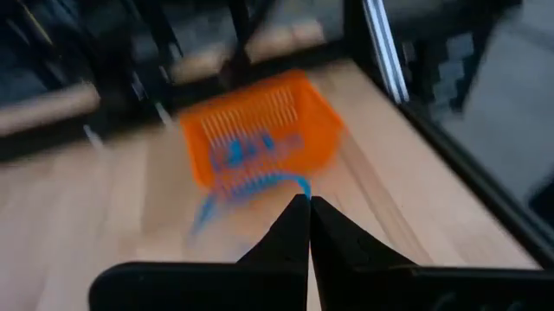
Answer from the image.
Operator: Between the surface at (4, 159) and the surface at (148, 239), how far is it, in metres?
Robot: 0.339
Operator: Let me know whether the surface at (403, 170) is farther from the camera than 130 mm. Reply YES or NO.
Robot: YES
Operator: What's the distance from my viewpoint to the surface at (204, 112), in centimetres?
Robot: 32.8
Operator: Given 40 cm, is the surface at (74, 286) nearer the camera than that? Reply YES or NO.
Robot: YES
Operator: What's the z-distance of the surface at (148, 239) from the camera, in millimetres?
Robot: 282
